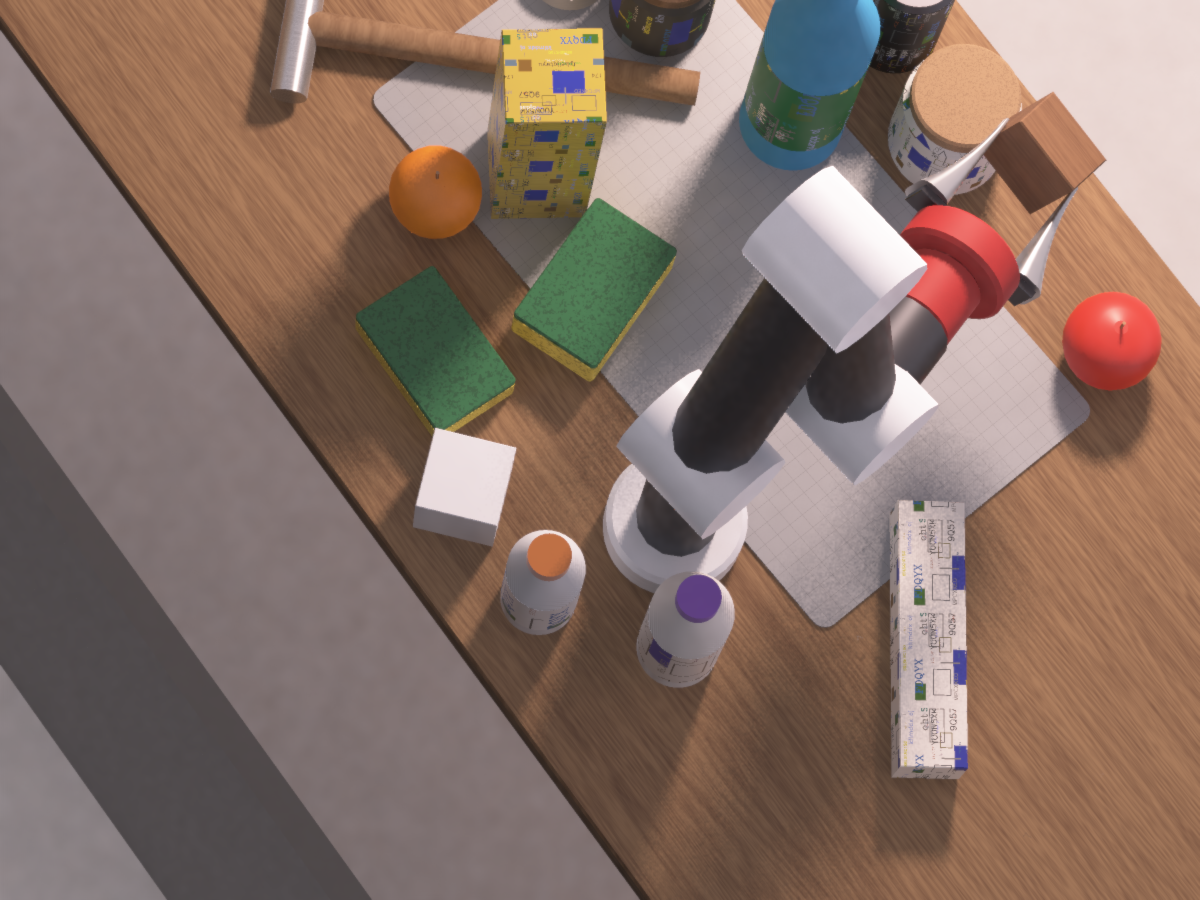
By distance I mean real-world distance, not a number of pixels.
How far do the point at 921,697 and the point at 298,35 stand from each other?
0.650 metres

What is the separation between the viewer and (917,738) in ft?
8.698

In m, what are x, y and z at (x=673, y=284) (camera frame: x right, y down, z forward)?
(0.053, -0.119, 2.769)

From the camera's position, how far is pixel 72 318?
357.6cm

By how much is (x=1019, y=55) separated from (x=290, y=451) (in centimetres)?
80.4

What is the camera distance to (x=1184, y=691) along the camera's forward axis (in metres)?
2.718

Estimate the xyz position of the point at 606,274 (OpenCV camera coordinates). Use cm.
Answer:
(0.5, -12.4, 272.7)

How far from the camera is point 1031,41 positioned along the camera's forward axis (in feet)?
12.224

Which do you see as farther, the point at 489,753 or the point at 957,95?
the point at 489,753

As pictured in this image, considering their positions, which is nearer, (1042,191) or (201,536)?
(1042,191)

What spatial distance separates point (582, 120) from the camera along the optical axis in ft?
8.495

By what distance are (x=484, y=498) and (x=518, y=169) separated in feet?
0.752

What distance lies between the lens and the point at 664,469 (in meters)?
2.507

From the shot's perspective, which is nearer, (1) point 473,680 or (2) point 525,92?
(2) point 525,92

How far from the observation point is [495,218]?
277.0 cm

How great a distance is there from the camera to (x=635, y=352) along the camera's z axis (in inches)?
108.37

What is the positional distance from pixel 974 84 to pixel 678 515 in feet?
1.305
